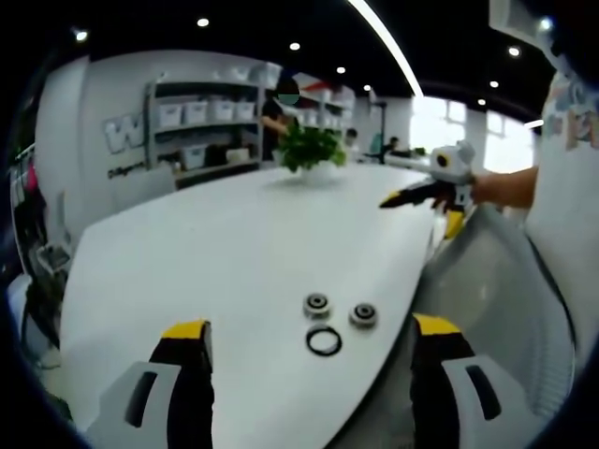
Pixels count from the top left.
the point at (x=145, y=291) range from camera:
28.9 centimetres
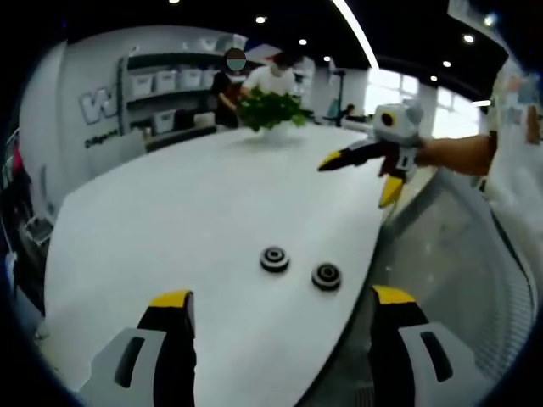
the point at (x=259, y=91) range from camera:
80.1 centimetres
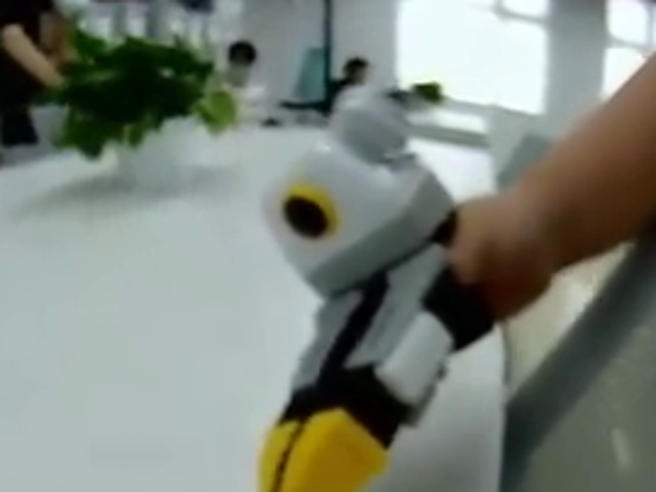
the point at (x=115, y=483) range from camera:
23.8 centimetres
